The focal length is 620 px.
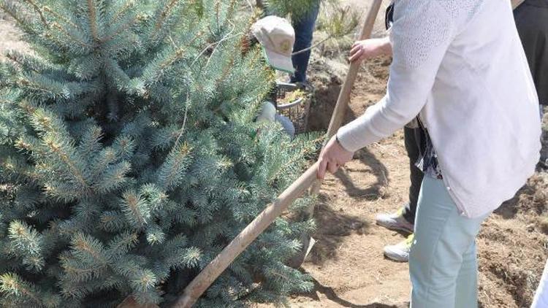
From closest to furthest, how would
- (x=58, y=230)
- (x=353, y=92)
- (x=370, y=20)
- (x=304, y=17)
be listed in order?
1. (x=58, y=230)
2. (x=370, y=20)
3. (x=304, y=17)
4. (x=353, y=92)

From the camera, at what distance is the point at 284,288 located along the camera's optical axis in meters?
2.17

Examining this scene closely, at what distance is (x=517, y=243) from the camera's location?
3320 millimetres

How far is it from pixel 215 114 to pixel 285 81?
7.96 feet

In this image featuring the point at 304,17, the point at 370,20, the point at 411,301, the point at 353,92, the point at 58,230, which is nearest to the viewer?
the point at 58,230

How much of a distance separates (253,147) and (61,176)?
68cm

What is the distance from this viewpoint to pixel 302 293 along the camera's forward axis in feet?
9.59

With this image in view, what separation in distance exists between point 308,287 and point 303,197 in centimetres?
36

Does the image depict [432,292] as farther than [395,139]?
No

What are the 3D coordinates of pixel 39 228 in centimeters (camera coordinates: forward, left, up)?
(195, 74, -23)

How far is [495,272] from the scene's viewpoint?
3.12 m

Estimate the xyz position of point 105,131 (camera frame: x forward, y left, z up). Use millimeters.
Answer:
(2029, 551, 75)

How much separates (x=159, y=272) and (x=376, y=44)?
127 cm

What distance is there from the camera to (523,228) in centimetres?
347

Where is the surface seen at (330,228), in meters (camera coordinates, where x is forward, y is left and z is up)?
(3.48, -0.32, -0.42)

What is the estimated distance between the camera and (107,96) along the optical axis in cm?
202

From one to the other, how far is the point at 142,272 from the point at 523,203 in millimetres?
2636

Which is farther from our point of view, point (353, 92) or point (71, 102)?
point (353, 92)

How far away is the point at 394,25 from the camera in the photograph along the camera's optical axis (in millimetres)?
1638

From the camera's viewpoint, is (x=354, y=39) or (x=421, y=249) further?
(x=354, y=39)

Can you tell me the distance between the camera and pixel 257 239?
2.15 metres

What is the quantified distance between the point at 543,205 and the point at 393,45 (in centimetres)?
240

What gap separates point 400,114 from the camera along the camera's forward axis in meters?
1.72
